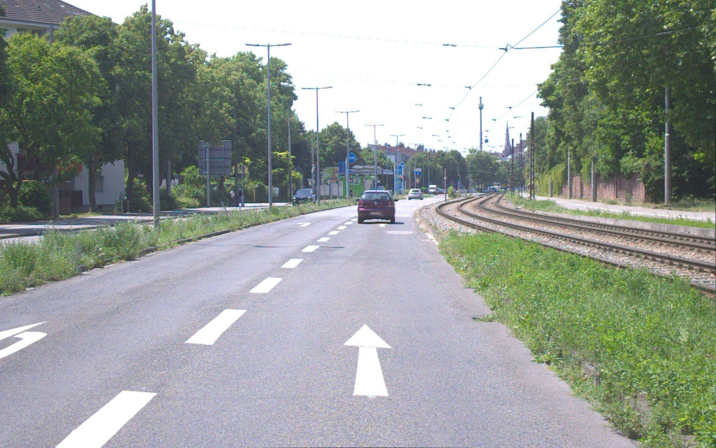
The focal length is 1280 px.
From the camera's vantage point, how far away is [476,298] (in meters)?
18.2

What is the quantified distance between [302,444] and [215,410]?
1371 mm

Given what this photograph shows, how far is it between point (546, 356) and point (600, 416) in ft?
10.2

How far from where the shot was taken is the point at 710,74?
190 feet

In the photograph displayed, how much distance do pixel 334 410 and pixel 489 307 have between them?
833 centimetres

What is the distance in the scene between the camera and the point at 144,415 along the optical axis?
8680 mm

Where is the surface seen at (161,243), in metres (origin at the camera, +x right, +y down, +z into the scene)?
(-4.70, 0.58, 30.86)

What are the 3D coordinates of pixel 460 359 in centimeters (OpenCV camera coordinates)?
(98, 129, 1188)

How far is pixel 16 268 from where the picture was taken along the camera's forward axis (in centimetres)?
1911

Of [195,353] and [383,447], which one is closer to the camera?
[383,447]

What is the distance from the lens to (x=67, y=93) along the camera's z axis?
6166cm

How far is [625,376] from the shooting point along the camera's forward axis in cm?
939

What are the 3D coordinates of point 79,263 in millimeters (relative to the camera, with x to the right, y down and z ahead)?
(-4690, 744, 21751)

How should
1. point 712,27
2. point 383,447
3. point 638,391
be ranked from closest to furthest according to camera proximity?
point 383,447
point 638,391
point 712,27

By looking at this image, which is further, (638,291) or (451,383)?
(638,291)

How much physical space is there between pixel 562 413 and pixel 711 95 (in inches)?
2034

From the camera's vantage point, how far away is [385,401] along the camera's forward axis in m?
9.40

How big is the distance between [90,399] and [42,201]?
195ft

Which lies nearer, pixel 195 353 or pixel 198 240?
pixel 195 353

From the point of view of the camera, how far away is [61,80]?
6155 cm

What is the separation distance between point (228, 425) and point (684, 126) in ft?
219

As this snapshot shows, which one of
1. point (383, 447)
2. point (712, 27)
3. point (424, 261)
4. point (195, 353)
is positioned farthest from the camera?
point (712, 27)

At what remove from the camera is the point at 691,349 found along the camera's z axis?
30.6ft
